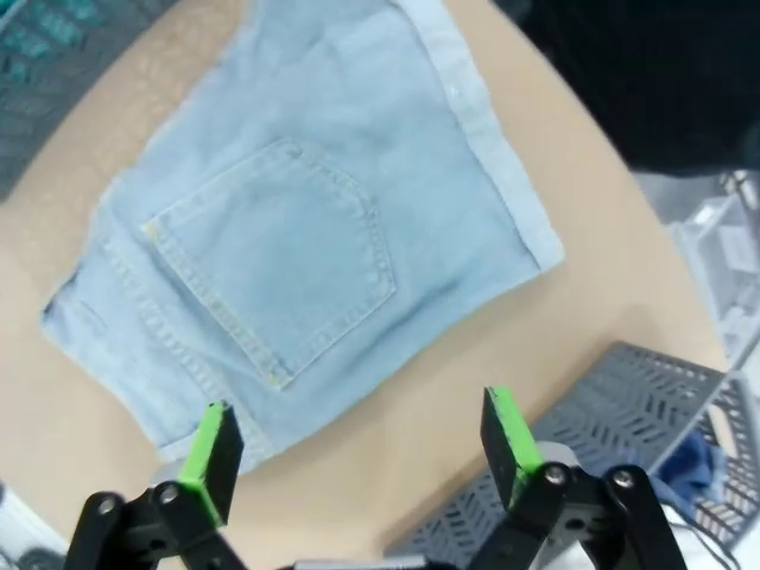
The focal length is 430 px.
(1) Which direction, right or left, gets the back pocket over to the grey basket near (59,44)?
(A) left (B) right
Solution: A
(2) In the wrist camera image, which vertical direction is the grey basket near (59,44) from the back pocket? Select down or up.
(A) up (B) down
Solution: A
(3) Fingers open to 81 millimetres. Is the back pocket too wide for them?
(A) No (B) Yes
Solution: B
